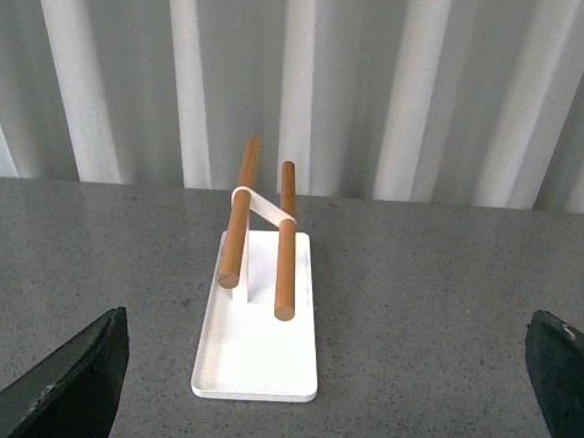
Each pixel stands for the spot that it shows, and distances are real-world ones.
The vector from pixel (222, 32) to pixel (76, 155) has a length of 29 centimetres.
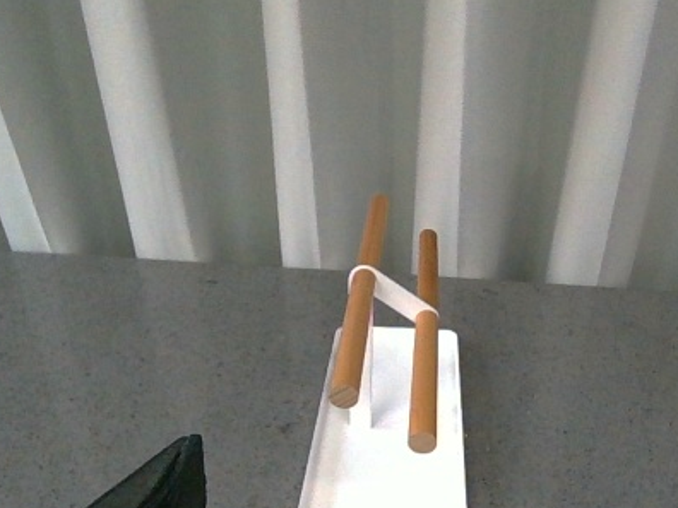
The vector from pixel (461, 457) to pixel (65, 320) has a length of 39 centimetres.
